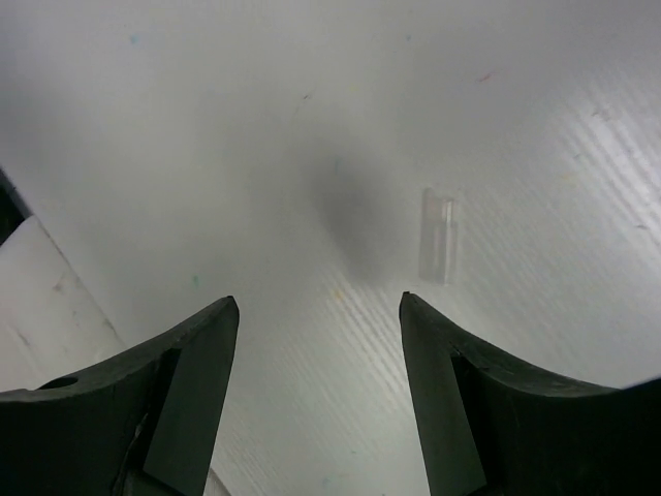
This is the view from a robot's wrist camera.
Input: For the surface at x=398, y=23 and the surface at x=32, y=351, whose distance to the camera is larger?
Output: surface at x=32, y=351
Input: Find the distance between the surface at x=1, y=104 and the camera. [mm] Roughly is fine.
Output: 256
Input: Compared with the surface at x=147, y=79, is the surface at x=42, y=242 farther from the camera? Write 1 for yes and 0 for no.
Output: 1
